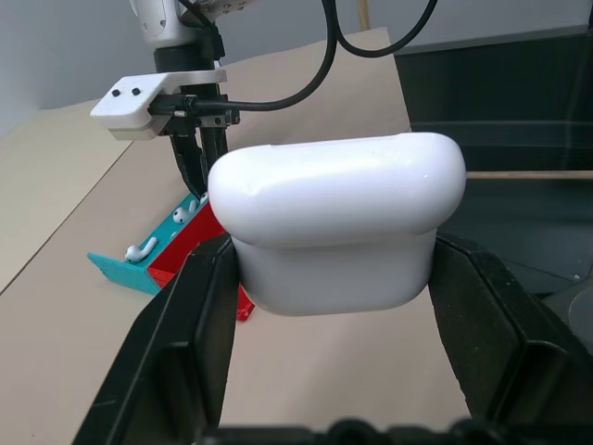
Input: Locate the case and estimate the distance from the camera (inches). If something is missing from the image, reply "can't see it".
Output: (x=334, y=222), 2.9 inches
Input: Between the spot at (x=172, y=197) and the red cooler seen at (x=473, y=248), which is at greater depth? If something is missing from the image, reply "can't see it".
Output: can't see it
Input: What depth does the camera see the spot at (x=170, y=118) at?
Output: About 10.3 inches.
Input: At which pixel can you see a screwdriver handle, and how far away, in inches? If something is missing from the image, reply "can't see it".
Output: can't see it
